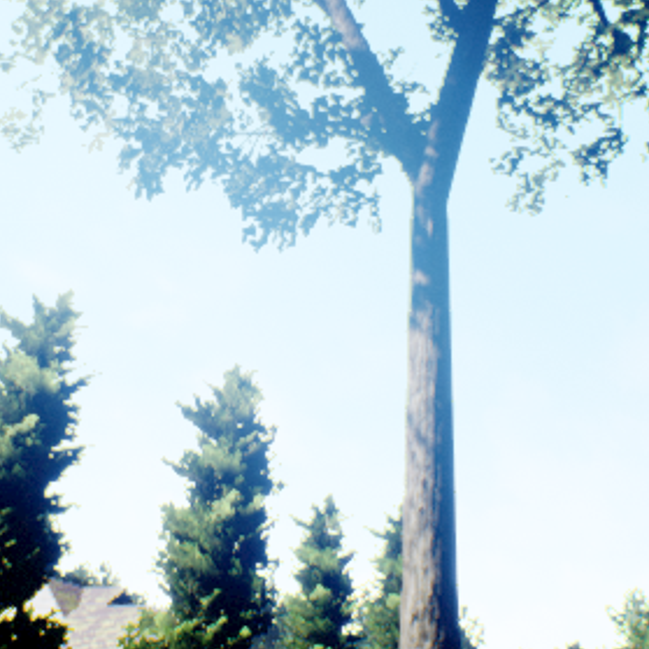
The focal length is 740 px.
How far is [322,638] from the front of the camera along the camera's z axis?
106ft

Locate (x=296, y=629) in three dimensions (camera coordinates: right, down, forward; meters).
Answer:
(-1.51, 12.09, 32.79)

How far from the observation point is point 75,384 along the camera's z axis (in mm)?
22280

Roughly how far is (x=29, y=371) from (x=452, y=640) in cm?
1569

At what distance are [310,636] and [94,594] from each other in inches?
1820

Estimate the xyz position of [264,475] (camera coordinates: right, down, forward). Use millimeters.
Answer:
(-2544, 5522, 29401)

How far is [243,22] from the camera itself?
11307 millimetres

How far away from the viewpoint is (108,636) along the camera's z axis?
47.7 meters

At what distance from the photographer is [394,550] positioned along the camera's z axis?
40.8 metres

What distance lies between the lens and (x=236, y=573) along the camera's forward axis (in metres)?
26.2

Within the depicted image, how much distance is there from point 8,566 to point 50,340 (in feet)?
21.8

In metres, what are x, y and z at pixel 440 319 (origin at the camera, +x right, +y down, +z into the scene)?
(1.31, -0.13, 9.37)

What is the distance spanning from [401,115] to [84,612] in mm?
49800

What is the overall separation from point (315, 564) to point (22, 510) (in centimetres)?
1630

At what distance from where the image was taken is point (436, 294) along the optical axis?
9.47 m

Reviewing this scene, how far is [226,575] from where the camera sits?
1045 inches

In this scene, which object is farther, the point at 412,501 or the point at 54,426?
the point at 54,426

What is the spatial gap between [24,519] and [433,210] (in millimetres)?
14468

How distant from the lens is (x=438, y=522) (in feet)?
27.8
